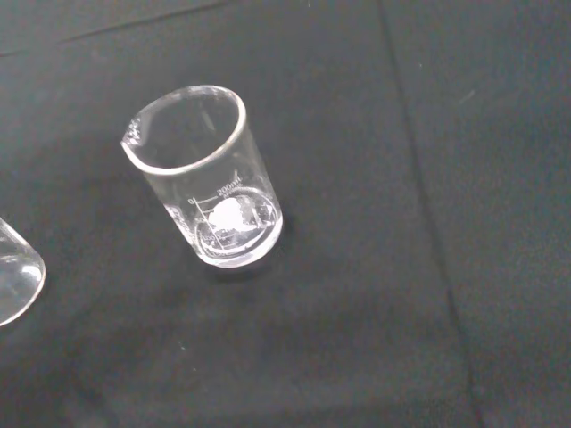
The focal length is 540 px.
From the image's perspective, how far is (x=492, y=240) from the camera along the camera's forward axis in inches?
12.55

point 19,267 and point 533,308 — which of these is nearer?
point 533,308

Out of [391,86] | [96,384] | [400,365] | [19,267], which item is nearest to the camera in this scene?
[400,365]

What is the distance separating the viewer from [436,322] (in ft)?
0.970

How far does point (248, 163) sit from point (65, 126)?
257 millimetres

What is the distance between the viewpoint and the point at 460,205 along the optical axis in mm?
338

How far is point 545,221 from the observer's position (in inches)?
12.56

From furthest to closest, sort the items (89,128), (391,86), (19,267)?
1. (89,128)
2. (391,86)
3. (19,267)

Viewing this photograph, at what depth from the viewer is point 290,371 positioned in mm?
296

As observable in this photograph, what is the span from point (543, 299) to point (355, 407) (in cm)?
11.5

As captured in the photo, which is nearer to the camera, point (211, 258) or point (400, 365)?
point (400, 365)

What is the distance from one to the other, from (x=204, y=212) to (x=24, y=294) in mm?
151

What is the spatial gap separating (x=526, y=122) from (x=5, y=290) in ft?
1.171

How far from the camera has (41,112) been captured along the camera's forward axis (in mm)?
500

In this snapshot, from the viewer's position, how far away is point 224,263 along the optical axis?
34.0 cm

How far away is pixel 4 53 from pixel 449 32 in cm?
45.3

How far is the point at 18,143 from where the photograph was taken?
0.480 metres

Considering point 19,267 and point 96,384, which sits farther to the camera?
point 19,267

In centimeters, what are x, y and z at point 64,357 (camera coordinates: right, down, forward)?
(-13.6, 8.7, 33.4)

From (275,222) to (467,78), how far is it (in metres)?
0.187

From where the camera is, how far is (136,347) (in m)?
0.327

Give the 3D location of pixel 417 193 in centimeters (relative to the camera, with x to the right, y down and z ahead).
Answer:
(8.3, -1.3, 35.1)

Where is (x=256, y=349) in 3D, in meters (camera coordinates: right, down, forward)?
(-0.018, 0.076, 0.308)
